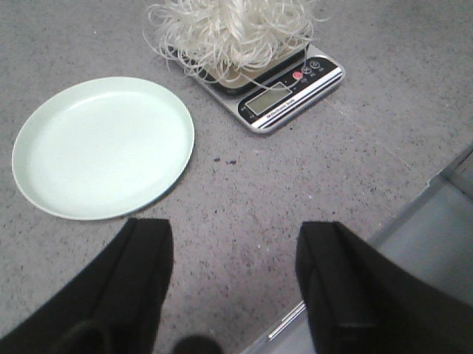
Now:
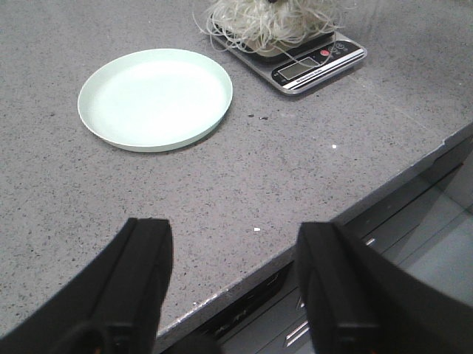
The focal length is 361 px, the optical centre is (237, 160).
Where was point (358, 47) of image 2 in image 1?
[335, 65]
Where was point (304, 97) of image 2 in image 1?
[277, 132]
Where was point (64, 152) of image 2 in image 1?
[2, 223]
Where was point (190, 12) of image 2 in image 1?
[143, 17]
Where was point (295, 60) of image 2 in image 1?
[264, 88]
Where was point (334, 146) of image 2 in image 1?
[310, 196]
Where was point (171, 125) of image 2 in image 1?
[125, 180]
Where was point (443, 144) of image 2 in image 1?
[427, 186]
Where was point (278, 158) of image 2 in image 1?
[249, 215]
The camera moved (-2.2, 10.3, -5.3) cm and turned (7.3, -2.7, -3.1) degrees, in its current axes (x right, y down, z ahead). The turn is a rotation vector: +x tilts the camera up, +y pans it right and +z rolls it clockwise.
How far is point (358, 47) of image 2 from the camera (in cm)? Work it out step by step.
Same point in image 1: (335, 65)
Lens distortion: small
With the camera's turn undone = (335, 65) rotated by (-7.3, 2.7, 3.1) degrees = (355, 118)
Shift in y = 118 − 47 = 71 px
Pixels from centre = 118 − 160 = -42 px
Depth = (focal length × move down − pixels from centre × move ahead) ÷ shift = (361 × 10.3 − (-42) × (-5.3)) ÷ 71 = (3718.3 − 222.6) ÷ 71 = 3495.7 ÷ 71 = 49.2 cm
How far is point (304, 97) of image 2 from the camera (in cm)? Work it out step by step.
Same point in image 1: (277, 132)
Lens distortion: small
With the camera's turn undone = (277, 132) rotated by (-7.3, 2.7, 3.1) degrees = (294, 181)
Shift in y = 181 − 97 = 84 px
Pixels from centre = 181 − 160 = 21 px
Depth = (focal length × move down − pixels from centre × move ahead) ÷ shift = (361 × 10.3 − 21 × (-5.3)) ÷ 84 = (3718.3 − (-111.3)) ÷ 84 = 3829.6 ÷ 84 = 45.6 cm
